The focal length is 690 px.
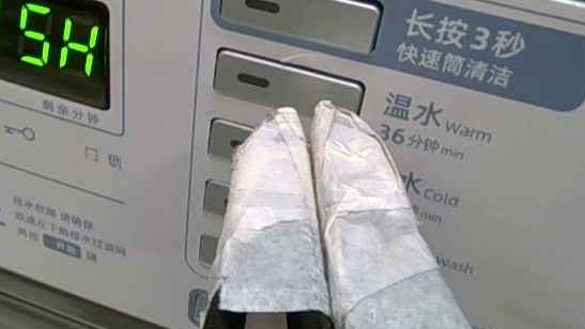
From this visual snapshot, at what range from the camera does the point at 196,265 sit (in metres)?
0.17

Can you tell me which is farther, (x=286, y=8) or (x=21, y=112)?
(x=21, y=112)

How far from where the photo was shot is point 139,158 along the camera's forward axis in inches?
6.22

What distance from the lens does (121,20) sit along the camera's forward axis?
141 millimetres

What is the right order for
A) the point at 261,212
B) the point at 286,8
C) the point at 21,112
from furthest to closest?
the point at 21,112
the point at 286,8
the point at 261,212

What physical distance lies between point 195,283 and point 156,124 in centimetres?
4.7

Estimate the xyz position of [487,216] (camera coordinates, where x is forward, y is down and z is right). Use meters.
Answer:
(0.142, 0.010, 0.039)

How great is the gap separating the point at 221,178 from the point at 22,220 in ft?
0.21

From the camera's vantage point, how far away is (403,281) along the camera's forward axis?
9.0 centimetres

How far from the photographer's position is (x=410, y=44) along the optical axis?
4.99 inches

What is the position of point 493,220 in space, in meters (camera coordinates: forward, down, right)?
(0.142, 0.011, 0.040)

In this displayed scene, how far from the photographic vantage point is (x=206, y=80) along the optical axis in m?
0.14

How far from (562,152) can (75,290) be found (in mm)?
131

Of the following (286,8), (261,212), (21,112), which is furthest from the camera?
(21,112)

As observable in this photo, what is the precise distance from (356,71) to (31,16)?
0.235 ft

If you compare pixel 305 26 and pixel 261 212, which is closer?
pixel 261 212

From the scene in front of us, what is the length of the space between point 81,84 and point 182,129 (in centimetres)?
2.5

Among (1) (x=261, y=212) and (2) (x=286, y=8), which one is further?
(2) (x=286, y=8)

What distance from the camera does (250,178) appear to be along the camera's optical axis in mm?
109

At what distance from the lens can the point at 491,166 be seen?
13.5cm

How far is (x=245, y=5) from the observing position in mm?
131

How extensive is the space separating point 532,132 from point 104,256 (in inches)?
4.32

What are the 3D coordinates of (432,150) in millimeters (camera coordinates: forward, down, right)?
(137, -3, 27)
